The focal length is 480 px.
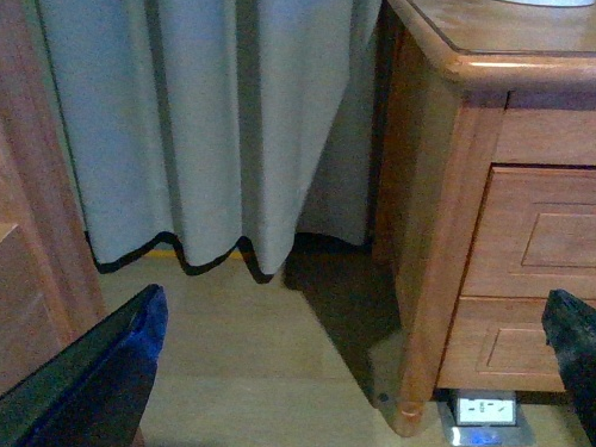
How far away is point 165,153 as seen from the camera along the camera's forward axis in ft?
2.660

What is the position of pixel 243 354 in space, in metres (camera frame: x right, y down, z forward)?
(-0.083, 0.202, 0.745)

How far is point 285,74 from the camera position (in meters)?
0.670

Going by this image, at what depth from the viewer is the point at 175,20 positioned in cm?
63.2

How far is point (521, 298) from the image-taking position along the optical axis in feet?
1.532

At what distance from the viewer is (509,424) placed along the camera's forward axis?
0.637 m

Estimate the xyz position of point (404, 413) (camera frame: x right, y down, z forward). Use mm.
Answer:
(136, 240, 606)

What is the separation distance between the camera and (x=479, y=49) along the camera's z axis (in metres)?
0.346

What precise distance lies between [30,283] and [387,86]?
56.8cm

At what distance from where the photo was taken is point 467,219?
0.415 meters

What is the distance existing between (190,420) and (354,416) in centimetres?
22.4

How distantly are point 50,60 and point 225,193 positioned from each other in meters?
0.326

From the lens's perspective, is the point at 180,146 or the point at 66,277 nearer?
the point at 66,277

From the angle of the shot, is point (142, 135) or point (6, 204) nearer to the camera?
point (6, 204)

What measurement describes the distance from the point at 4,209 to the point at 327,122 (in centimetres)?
53.0

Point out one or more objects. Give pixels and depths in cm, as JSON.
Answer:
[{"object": "honey-coloured wooden nightstand", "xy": [454, 212], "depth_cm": 41.1}]

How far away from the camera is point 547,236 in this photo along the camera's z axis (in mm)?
422

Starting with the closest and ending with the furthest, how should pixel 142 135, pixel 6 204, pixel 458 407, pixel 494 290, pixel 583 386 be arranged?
pixel 583 386 → pixel 6 204 → pixel 494 290 → pixel 458 407 → pixel 142 135
